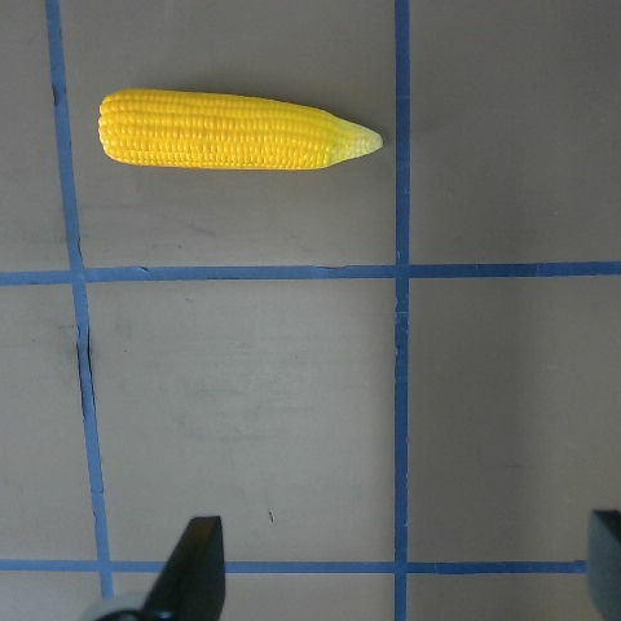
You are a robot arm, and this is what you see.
Should the TCP slide left or right to align with the corn at (236, 130)? left
Vertically, in the tool's frame, how far is it from the tool tip's line to the corn at (236, 130)? [mm] Just the number. Positive means up. +149
What's the forward offset of the corn at (236, 130) from the fingertips along the tool axis? [mm] Just the number. 232
